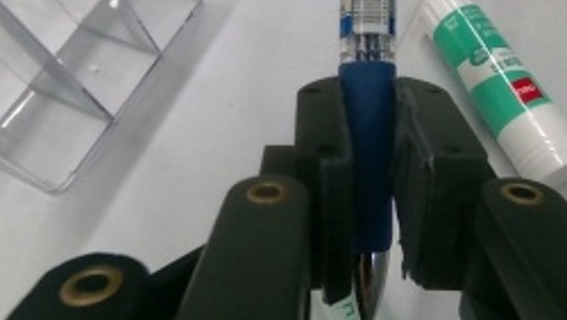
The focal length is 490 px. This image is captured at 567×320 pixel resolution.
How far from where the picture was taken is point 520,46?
0.217m

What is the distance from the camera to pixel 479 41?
0.193 meters

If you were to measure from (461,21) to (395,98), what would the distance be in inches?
5.01

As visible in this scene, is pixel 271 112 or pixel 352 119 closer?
pixel 352 119

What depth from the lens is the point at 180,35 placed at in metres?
0.261

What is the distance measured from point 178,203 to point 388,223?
0.137m

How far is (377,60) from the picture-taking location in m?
0.090

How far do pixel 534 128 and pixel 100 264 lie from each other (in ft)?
0.520

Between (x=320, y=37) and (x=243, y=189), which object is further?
(x=320, y=37)

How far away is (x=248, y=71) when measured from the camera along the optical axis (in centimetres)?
24.1

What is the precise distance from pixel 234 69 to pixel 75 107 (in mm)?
77

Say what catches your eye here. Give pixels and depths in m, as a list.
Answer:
- blue pen [366, 66]: 0.090 m

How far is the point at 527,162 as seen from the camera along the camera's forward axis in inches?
6.86

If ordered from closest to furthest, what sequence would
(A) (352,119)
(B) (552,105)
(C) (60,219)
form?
(A) (352,119) → (B) (552,105) → (C) (60,219)

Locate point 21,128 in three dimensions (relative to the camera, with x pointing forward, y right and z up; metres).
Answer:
(0.249, -0.125, 0.015)

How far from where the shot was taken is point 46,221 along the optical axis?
22.6 cm

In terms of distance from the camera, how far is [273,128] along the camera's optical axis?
224 millimetres

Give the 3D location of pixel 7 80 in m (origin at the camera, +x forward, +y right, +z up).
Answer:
(0.187, -0.099, 0.029)
